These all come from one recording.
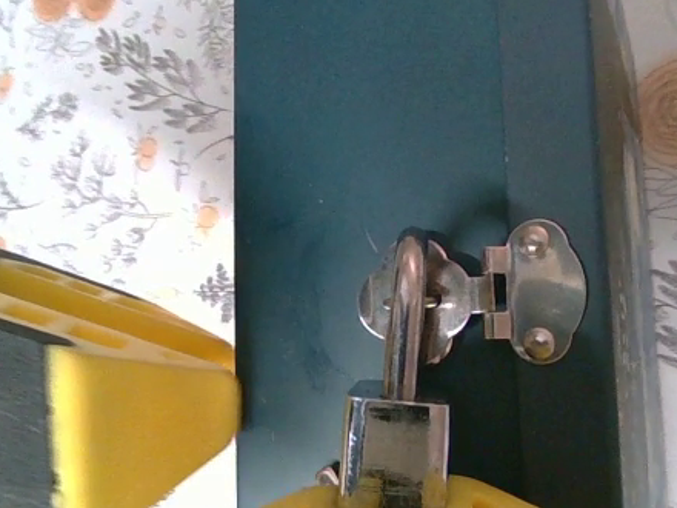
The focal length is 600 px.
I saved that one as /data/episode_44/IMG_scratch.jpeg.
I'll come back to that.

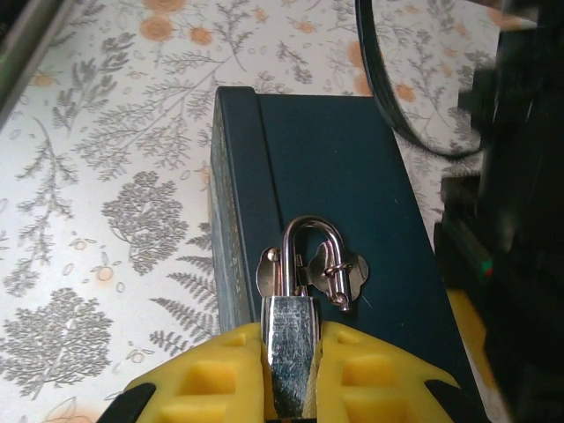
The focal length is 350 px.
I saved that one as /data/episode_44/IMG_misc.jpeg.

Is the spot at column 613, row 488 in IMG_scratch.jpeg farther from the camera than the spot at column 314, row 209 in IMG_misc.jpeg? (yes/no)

no

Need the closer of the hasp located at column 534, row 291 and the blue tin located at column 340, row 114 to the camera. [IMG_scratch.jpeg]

hasp

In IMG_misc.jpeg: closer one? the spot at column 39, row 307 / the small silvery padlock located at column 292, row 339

small silvery padlock located at column 292, row 339

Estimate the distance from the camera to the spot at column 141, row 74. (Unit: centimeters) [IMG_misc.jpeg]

28.6

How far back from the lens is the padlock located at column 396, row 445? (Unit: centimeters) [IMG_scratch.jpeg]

8.0

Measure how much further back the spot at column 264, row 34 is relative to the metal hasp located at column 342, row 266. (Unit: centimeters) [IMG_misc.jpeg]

22.2

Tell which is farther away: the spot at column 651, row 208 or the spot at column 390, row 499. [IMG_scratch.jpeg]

spot at column 651, row 208

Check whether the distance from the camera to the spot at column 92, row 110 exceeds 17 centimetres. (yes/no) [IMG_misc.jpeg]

yes

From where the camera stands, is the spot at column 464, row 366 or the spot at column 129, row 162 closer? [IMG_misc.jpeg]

spot at column 464, row 366

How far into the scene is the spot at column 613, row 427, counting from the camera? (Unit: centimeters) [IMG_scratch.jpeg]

8.5

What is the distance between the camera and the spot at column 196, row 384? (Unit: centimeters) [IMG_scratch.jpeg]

10.9

